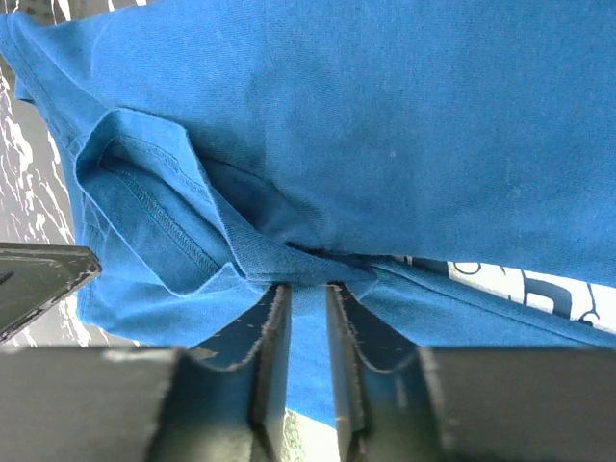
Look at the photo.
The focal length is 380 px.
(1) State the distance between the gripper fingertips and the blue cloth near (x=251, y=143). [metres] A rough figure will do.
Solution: I estimate 0.06 metres.
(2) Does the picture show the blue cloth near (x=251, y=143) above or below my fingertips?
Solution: In the picture, the blue cloth near (x=251, y=143) is above the fingertips.
